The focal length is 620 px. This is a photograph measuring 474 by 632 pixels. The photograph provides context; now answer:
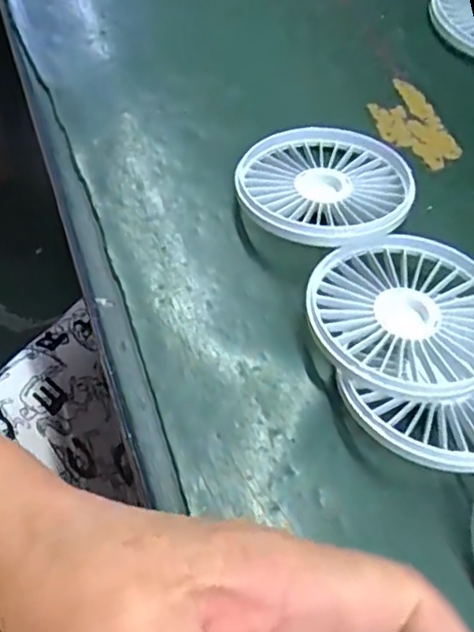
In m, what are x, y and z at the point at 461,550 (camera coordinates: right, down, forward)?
(0.090, 0.095, 0.257)

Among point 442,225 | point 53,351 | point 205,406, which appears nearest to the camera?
point 205,406

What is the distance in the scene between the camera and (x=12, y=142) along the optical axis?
1.072 m

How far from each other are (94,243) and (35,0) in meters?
0.194

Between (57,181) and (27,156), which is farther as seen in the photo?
(27,156)

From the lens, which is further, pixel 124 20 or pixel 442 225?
pixel 124 20

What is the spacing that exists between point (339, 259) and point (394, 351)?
5.5 cm

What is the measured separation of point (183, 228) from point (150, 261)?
0.027 m

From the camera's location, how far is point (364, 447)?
0.893 ft

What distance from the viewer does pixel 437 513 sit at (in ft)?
0.862

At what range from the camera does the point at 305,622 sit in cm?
15.4

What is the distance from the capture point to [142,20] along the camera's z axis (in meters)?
0.390

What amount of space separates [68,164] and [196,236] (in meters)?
0.084

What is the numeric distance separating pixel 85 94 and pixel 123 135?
0.154 feet

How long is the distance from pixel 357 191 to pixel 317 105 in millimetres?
86

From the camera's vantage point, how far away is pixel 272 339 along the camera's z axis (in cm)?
29.2

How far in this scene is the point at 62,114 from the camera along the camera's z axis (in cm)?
34.9

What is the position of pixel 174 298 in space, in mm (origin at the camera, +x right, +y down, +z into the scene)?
(-30, -9, 297)

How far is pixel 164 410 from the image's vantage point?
0.888ft

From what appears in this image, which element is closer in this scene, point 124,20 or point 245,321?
point 245,321

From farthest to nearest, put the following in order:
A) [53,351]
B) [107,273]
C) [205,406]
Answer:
[53,351], [107,273], [205,406]

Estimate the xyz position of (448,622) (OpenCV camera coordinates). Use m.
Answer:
(0.054, 0.079, 0.164)

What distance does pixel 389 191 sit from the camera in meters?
0.322
